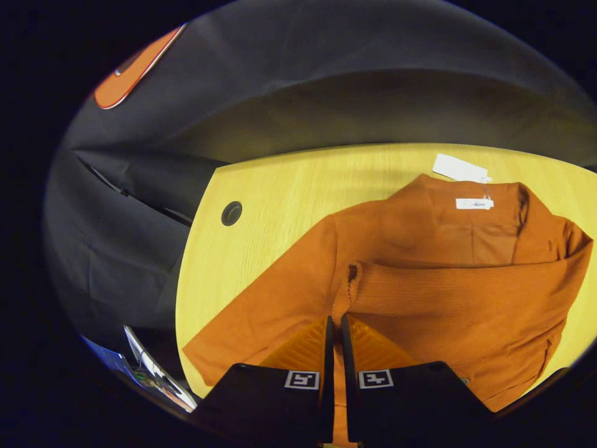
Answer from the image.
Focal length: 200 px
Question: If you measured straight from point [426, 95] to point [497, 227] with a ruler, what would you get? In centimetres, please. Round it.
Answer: 21 cm

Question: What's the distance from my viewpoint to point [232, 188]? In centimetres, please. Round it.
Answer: 42 cm

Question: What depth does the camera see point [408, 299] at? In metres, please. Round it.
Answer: 0.17 m

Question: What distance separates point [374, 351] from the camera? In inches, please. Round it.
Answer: 3 in

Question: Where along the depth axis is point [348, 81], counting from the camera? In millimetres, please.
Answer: 160 mm

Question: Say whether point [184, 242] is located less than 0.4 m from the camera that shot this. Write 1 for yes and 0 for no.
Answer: 0

